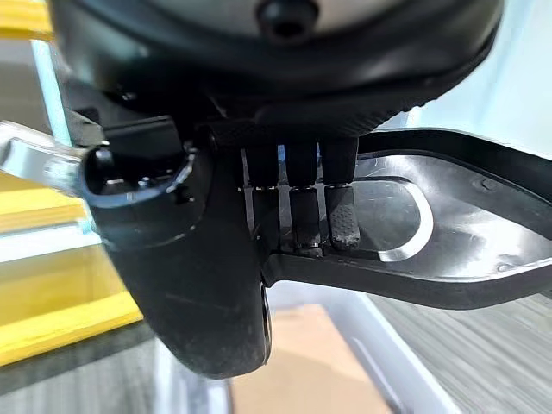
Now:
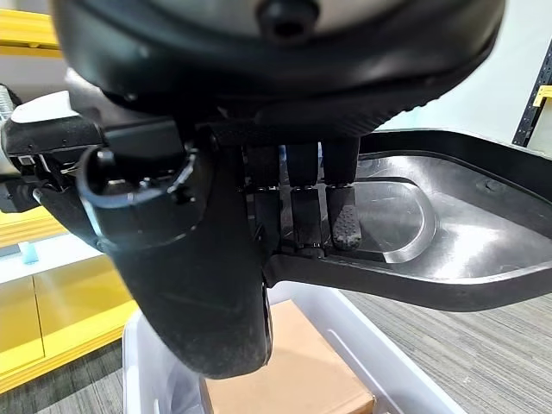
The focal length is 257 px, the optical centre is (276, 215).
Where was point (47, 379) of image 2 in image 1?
[91, 341]
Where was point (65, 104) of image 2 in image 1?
hidden
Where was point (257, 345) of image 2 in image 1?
on the gripper
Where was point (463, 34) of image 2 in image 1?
on the gripper
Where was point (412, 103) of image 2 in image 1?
on the gripper
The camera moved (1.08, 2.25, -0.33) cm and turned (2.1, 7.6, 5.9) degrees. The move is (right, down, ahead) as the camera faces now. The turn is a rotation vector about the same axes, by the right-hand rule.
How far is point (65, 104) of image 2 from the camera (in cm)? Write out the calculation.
In image 1: hidden, so can't triangulate
Depth ≈ 19.8 cm
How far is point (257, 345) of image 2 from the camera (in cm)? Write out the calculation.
In image 1: it moves with the camera, so can't triangulate
Depth ≈ 8.7 cm
